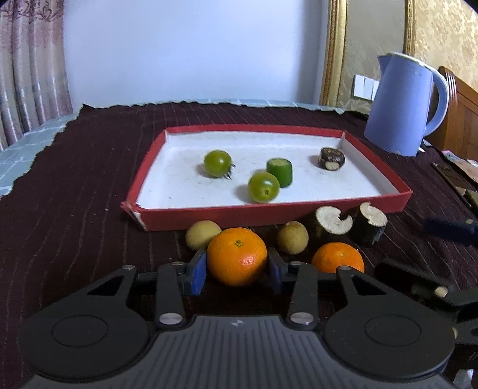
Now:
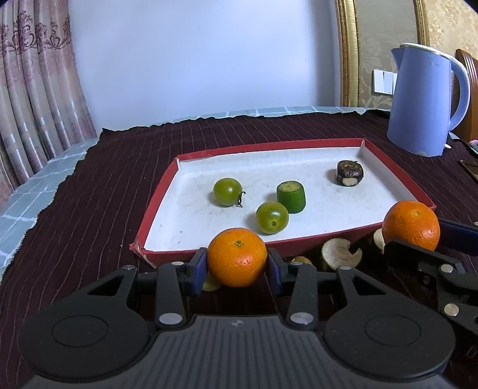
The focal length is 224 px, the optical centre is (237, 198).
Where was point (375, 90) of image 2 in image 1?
[355, 94]
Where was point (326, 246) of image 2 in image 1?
[319, 212]
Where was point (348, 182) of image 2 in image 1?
[330, 166]
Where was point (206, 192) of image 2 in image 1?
[194, 164]
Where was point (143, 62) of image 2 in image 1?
[130, 43]
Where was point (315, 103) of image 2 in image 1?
[295, 100]
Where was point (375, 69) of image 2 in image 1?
[357, 75]
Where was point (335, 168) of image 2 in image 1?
[316, 154]
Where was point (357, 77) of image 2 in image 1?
[338, 80]
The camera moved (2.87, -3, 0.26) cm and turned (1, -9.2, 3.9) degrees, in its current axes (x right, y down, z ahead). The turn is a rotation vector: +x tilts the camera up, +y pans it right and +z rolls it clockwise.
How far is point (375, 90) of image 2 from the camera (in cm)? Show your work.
Match in image 1: (355, 94)
Lens distortion: too large to triangulate
Depth by eye ≈ 64.2 cm
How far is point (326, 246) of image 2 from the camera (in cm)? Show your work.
Match in image 1: (319, 212)
Lens distortion: too large to triangulate
Depth by eye ≈ 16.8 cm
